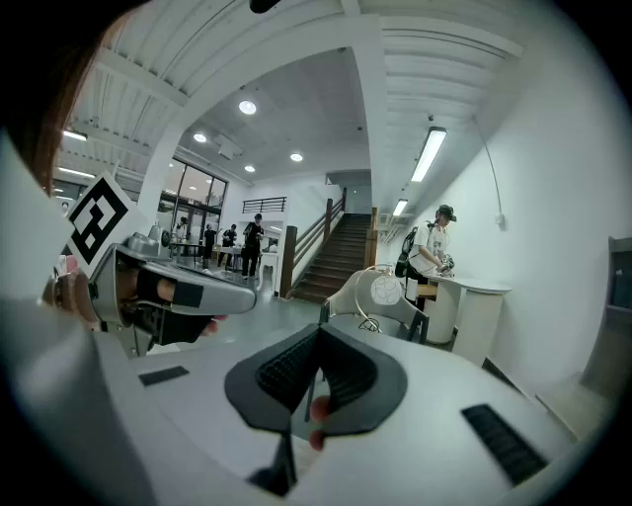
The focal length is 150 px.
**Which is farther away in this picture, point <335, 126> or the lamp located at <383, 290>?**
point <335, 126>

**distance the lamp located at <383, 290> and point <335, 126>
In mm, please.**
approximately 5589 millimetres

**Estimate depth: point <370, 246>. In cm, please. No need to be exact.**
approximately 205 centimetres

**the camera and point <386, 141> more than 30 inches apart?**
yes

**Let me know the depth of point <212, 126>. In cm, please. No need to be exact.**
approximately 387 centimetres

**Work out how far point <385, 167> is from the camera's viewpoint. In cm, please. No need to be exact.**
approximately 236 centimetres

